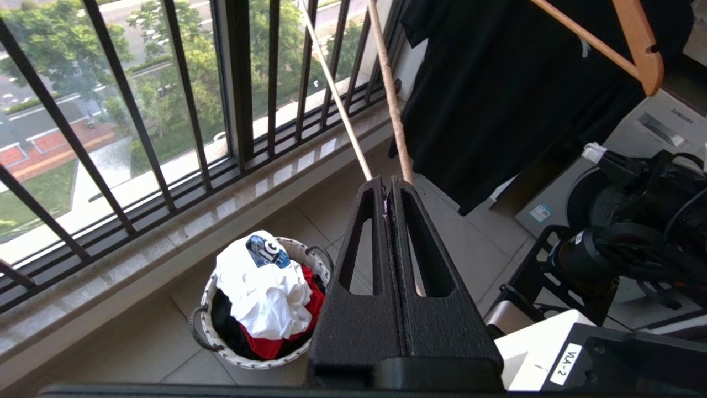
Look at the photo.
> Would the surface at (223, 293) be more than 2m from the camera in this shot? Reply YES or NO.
NO
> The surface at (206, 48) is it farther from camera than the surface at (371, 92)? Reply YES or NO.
NO
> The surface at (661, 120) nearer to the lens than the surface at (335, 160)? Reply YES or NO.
YES
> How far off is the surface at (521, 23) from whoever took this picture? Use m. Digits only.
0.704
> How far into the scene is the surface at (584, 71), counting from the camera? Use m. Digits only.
0.700
